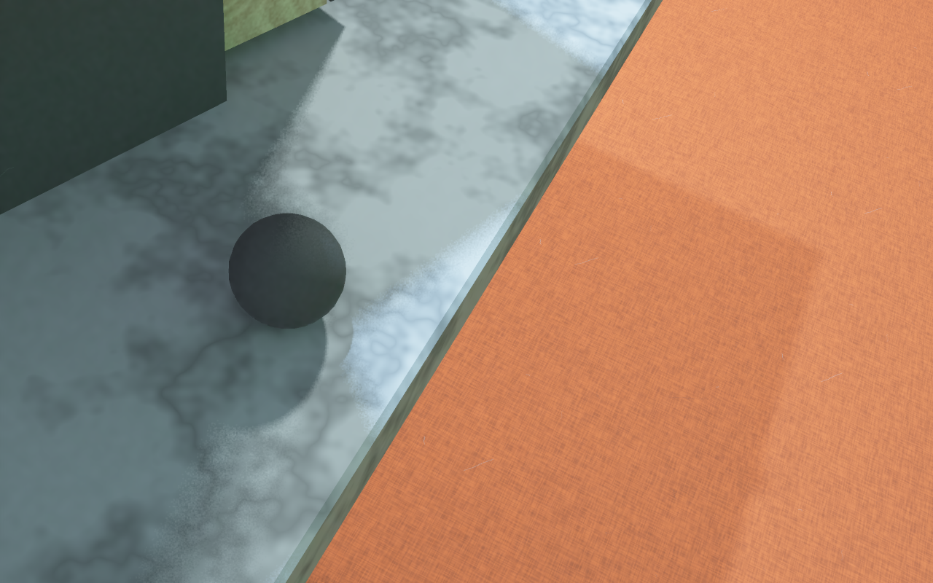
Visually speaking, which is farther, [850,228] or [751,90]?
[751,90]

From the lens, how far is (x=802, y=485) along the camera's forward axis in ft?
3.34

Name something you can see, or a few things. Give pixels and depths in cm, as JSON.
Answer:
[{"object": "ball", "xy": [287, 270], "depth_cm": 23.7}]

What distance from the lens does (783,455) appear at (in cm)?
103.9

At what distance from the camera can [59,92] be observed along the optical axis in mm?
255

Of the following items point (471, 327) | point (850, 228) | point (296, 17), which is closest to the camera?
point (296, 17)

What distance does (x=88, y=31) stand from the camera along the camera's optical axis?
9.81 inches

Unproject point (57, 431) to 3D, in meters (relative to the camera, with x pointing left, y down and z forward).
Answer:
(0.101, 0.035, 0.230)

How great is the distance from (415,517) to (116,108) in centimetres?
70.3

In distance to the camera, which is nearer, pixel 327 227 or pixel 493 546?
pixel 327 227

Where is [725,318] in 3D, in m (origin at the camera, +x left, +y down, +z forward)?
(-0.320, 0.034, 1.147)

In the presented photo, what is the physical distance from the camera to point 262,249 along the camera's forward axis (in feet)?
0.78

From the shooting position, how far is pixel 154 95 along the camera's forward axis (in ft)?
0.93

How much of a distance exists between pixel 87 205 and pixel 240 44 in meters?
0.09

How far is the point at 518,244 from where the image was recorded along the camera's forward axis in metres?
1.16

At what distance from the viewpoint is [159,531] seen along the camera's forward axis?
0.22 m

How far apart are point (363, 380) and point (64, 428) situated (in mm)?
76

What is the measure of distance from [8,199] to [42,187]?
1.1 cm
